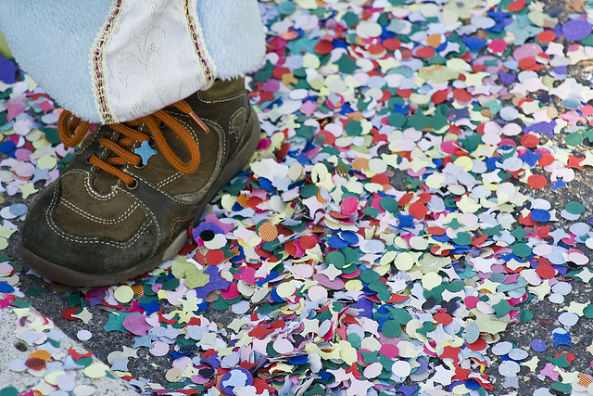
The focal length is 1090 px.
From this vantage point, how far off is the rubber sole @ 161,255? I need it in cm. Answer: 65.8 cm from the camera.
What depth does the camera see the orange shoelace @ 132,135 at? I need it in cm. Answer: Maybe 65.0 cm.
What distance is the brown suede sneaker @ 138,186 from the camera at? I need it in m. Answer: Maybe 0.651 m.
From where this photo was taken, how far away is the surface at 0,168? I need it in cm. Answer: About 71.7 cm.
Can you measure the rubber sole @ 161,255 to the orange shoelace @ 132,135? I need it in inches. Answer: I'd say 2.9 in.
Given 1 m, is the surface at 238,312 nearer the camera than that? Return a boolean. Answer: True
